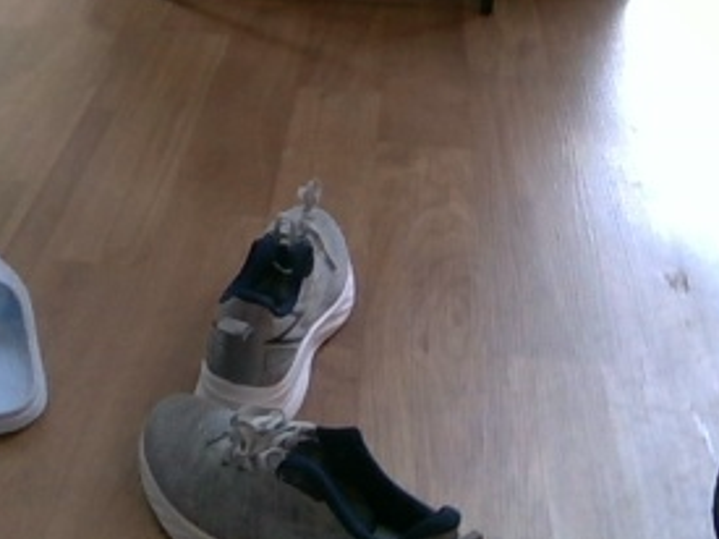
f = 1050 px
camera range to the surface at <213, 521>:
65.3 cm
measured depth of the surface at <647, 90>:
135.8 cm
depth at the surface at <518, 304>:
95.6 cm
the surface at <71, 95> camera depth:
123.6 cm
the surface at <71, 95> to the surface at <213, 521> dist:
73.9 cm
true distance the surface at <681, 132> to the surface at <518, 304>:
43.2 cm
